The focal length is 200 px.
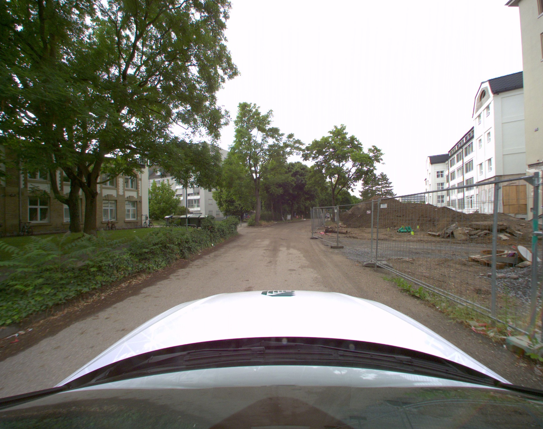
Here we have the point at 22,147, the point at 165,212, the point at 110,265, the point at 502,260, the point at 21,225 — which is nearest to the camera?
the point at 110,265

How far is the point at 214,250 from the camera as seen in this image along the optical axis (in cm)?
852

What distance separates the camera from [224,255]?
7.57m

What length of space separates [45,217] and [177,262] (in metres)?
22.6

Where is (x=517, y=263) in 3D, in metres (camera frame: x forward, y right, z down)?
(4.91, 5.84, 1.20)

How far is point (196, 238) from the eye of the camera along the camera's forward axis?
338 inches

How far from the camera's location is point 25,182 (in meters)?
16.9

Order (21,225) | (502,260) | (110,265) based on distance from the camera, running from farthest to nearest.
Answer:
1. (21,225)
2. (502,260)
3. (110,265)

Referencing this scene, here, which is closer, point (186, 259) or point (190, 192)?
point (186, 259)

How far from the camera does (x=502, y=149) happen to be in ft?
89.5

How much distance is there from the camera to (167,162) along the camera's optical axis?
6269 millimetres

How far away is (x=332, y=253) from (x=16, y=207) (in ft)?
81.1

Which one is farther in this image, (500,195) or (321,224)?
(500,195)

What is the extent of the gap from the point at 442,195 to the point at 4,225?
90515mm

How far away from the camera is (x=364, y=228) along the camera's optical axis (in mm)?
17247

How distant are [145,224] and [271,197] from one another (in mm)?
16580

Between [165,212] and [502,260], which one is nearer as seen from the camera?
[502,260]

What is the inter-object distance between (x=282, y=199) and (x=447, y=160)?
62.2 meters

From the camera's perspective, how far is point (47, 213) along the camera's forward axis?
18445 mm

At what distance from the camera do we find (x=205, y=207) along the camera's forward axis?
52.3 m

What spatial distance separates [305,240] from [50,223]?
22.6 m

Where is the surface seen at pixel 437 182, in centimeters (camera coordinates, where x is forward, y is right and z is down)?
(6614, 5293, -1000)

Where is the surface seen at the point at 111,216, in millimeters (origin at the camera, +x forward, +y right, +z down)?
(22764, -18320, 363)
